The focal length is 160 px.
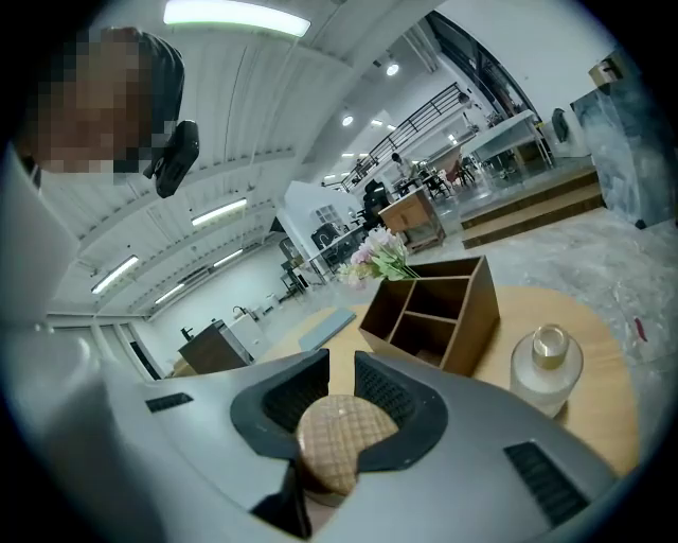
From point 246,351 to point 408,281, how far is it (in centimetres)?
239.5

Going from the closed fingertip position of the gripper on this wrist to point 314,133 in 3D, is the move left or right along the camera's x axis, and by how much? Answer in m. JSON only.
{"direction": "left", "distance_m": 0.478}

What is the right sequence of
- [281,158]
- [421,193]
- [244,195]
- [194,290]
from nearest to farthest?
1. [421,193]
2. [281,158]
3. [244,195]
4. [194,290]

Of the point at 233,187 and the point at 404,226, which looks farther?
the point at 233,187

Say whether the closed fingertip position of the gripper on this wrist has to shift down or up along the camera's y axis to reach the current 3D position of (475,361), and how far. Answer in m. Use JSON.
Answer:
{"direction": "down", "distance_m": 0.066}

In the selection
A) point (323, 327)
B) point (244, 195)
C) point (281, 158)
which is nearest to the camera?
point (323, 327)

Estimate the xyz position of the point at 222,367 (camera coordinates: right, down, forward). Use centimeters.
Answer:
(-119.8, 96.4, 126.0)

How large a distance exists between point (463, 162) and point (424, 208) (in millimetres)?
4107

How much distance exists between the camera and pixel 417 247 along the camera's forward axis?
7.408ft

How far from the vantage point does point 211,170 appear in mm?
1818

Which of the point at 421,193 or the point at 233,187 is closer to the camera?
the point at 421,193

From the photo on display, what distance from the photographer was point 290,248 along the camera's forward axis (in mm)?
5334

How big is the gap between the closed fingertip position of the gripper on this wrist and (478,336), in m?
0.20

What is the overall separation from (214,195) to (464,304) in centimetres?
381.0

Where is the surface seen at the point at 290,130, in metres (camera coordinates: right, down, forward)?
(-0.885, -2.491, 2.197)

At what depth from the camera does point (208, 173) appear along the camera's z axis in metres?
1.79

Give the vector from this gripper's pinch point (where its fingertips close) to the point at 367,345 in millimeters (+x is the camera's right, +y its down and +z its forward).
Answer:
(68, 117, 247)

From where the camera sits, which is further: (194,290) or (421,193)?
(194,290)

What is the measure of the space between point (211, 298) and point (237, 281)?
3.519 feet

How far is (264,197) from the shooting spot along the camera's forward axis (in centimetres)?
381.5

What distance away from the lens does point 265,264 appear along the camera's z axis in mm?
5468

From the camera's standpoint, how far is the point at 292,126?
2.12 metres

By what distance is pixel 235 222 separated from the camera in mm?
3552

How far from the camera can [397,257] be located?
30.9cm

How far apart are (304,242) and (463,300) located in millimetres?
4394

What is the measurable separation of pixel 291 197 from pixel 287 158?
2142 millimetres

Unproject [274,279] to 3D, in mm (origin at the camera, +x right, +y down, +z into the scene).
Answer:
(-2413, 252, 5568)
